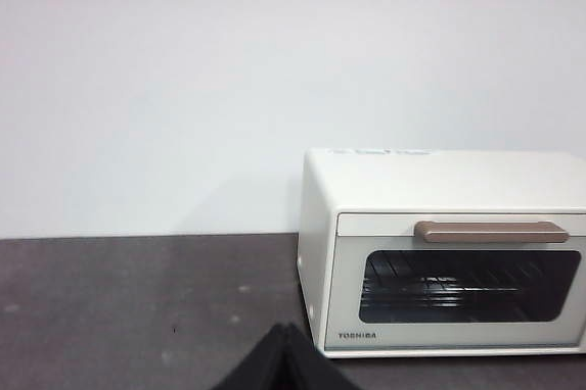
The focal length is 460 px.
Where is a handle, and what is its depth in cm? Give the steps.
Position in the image: (543, 232)
Opposite edges: (414, 231), (566, 231)
Size in pixels = 566 − 414 = 152 px
Actual size ≈ 13.4 cm
Depth = focal length × actual size / size in pixels = 460 × 13.4 / 152 = 40.6 cm
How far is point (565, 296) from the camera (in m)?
0.49
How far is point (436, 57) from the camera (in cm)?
74.2
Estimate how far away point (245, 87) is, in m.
0.73
